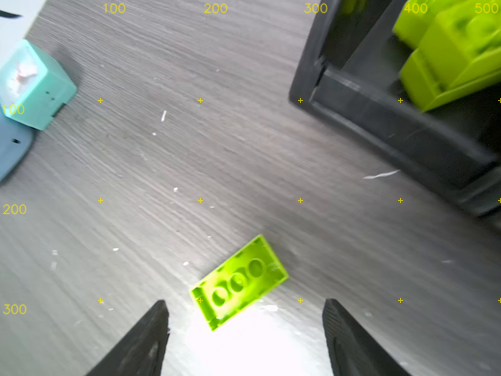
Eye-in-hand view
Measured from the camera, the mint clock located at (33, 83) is 20 cm away.
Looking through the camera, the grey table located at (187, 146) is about 18 cm away.
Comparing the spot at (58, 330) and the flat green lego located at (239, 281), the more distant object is the spot at (58, 330).
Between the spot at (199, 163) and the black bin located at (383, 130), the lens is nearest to the black bin located at (383, 130).
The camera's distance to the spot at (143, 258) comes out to 18 cm.
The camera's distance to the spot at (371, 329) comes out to 13 cm.
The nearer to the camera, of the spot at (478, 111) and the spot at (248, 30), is the spot at (478, 111).
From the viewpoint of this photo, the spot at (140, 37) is 22 cm away.
